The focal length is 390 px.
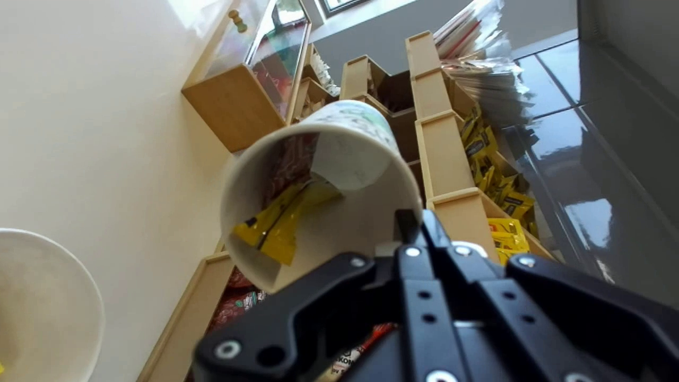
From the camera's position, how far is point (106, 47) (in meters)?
0.395

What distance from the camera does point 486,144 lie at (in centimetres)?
40.4

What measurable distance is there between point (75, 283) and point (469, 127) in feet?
1.263

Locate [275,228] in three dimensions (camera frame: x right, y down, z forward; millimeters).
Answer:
(-31, 17, 182)

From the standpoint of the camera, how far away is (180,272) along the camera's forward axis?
412 mm

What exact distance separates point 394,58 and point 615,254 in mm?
2404

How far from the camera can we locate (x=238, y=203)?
0.541 feet

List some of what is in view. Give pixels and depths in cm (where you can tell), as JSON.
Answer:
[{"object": "cup", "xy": [366, 124]}, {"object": "yellow packet", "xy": [275, 228], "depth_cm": 18.2}]

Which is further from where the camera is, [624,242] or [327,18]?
[327,18]

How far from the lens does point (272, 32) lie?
0.602 m

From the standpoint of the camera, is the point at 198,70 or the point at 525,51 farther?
the point at 525,51

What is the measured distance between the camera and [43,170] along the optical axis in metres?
0.303

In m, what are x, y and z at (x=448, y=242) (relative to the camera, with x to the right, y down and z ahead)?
(0.037, 0.018, 0.137)

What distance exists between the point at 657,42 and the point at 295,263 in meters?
0.760

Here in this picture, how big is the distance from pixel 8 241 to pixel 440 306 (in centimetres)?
19.0

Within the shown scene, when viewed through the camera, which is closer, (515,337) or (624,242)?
(515,337)

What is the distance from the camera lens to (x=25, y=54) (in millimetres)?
314

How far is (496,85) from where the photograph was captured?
0.684m
